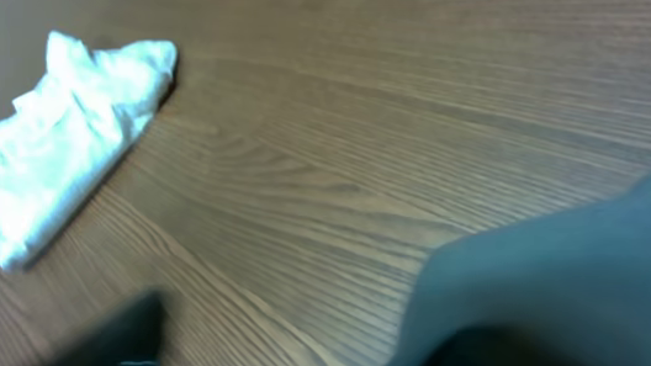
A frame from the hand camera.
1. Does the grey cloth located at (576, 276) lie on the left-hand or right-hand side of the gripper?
right
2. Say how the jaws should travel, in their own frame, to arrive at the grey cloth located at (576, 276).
16.6 centimetres to the right / 8.9 centimetres down / 11.4 centimetres forward
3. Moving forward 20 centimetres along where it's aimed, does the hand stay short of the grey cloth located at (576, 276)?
no
